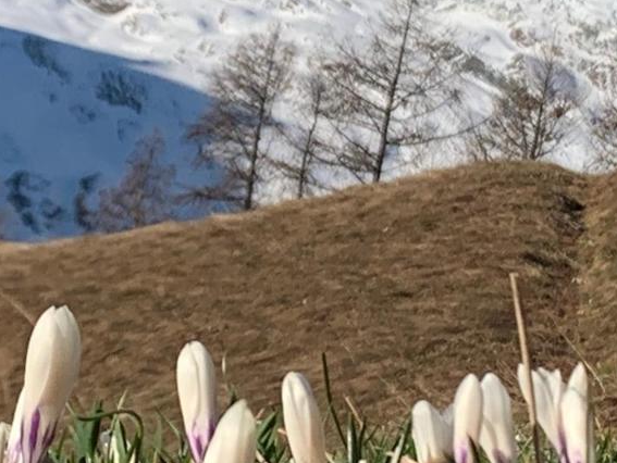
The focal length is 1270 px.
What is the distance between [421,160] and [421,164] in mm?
1422

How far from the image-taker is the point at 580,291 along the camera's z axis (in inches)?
559

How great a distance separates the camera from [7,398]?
1533 millimetres

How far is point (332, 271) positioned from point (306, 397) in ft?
44.7

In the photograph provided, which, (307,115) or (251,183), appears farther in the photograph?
(307,115)

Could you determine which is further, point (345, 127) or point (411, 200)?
point (345, 127)

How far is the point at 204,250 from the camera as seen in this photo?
51.9 ft

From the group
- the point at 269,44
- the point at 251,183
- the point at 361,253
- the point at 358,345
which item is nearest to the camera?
the point at 358,345

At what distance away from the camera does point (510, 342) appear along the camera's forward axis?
12.9 m

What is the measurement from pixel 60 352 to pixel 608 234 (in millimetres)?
14688

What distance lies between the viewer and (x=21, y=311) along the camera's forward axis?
150 cm

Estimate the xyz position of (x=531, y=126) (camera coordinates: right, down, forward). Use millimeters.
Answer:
(5085, -2403, 29134)

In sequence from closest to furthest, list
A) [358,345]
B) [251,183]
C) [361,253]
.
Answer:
[358,345] < [361,253] < [251,183]

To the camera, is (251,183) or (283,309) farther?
(251,183)

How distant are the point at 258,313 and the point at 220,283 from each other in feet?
3.52

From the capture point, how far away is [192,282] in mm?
14902

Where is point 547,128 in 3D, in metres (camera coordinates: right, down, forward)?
(5.40, -2.33, 28.84)

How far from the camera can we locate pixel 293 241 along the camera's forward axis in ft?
51.6

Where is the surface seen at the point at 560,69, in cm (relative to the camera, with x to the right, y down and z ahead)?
(775, -501, 3921)

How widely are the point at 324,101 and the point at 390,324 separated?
1727cm

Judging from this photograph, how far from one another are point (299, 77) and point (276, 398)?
922 inches

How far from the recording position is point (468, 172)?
57.6ft

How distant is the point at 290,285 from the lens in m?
14.6
